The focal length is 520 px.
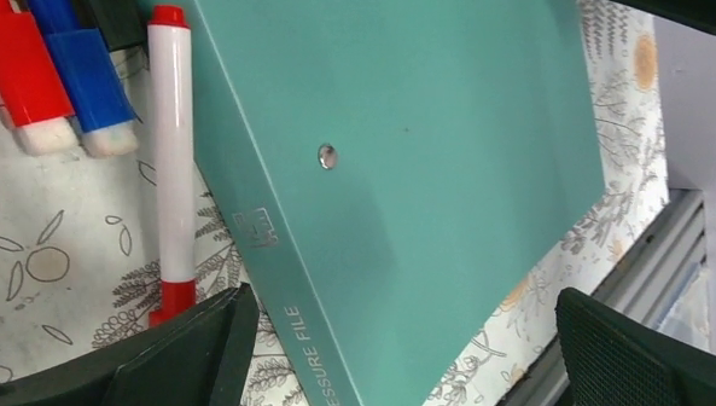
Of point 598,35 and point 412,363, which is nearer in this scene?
point 412,363

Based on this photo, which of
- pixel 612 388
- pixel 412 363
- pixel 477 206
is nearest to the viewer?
pixel 612 388

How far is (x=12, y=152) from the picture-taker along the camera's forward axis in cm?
13.4

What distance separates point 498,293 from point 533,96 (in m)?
0.103

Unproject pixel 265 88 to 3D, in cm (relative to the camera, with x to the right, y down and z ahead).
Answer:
(-2.6, -3.2, 15.4)

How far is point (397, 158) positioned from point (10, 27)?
0.117 m

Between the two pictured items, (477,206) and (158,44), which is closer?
(158,44)

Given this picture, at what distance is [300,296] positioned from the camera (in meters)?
0.168

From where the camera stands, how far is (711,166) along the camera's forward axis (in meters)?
0.458

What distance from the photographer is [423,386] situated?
20.1cm

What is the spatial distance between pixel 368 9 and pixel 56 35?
0.316ft

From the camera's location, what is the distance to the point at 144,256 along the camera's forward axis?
15.4 cm

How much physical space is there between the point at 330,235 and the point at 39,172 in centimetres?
8.0

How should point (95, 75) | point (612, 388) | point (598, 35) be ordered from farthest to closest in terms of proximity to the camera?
point (598, 35) → point (95, 75) → point (612, 388)

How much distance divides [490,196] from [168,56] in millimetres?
151

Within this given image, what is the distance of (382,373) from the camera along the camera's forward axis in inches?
7.31

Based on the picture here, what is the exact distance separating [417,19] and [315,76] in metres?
0.058

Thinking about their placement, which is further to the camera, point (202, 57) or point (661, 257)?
point (661, 257)

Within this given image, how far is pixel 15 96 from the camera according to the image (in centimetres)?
12.5

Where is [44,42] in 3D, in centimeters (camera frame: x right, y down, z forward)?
(-7.2, -3.7, 12.9)

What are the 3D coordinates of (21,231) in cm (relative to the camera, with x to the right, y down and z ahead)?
(-8.2, 0.7, 13.5)

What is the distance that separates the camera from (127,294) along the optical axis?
151 mm

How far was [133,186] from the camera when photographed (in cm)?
15.1
